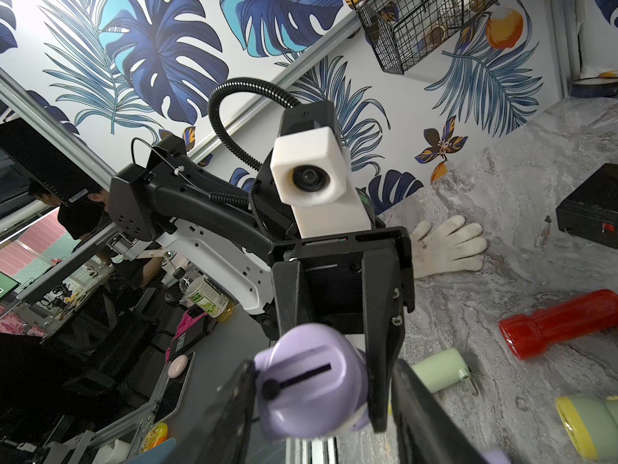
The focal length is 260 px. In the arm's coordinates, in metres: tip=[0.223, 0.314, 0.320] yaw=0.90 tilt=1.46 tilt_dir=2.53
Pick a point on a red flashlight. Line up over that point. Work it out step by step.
Red flashlight: at (595, 311)
Going straight down, the gripper lands at: (326, 375)
Offset right in the image ≈ 0.184 m
Offset up in the image ≈ 0.142 m
Image right, in the arm's axes = (cos(yaw), sin(yaw)) = (cos(0.90), sin(0.90)) = (0.622, 0.783)
Image up, in the arm's axes = (-sin(yaw), cos(yaw)) = (-0.783, 0.622)
Move = offset right × image right + offset up × image up = 0.184 × (0.622, 0.783) + 0.142 × (-0.783, 0.622) = (0.003, 0.232) m
New position = tip + move = (0.223, 0.314) + (0.003, 0.232) = (0.226, 0.546) m
Length of the move = √(0.003² + 0.232²) = 0.232 m
Lined up to begin with (within 0.02 m)? 0.232 ≥ 0.02, so no
